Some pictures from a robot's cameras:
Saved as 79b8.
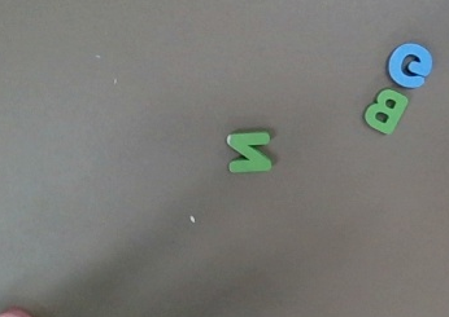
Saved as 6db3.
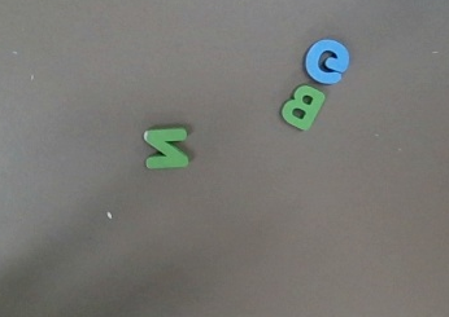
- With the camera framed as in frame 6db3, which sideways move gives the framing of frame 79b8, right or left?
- left
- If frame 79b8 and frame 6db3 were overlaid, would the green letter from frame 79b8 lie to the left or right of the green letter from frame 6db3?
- right
